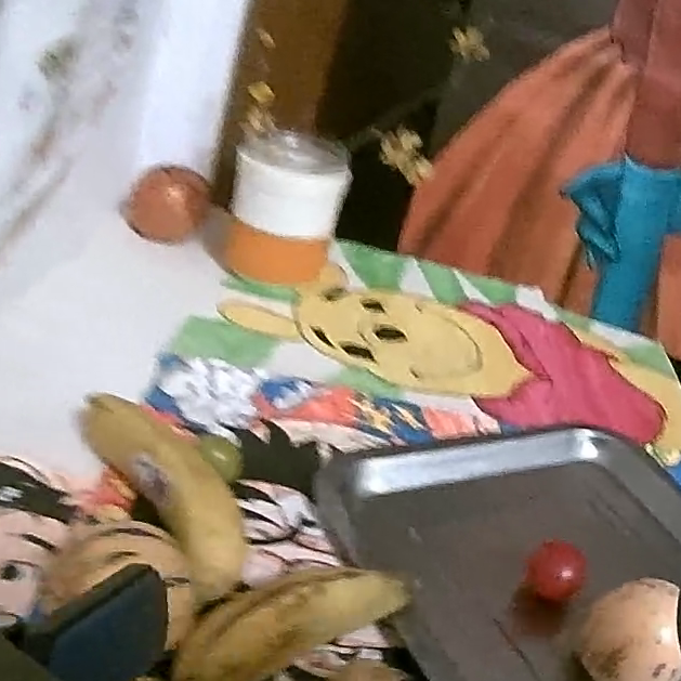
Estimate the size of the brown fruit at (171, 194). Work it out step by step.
Real span ~ 6.2 cm
Edge pixels: (152, 241), (183, 168)
Span in the image = sqrt((183 - 152)**2 + (241 - 168)**2) = 79 px
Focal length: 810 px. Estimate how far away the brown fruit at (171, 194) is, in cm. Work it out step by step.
Distance from the camera = focal length * real span / span in the image = 810 * 6.2 / 79 = 63.6 cm
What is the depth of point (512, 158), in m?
0.867
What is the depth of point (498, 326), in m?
0.635
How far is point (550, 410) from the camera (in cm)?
53.8
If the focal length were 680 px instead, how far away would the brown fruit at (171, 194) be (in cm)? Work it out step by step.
Distance from the camera = focal length * real span / span in the image = 680 * 6.2 / 79 = 53.4 cm
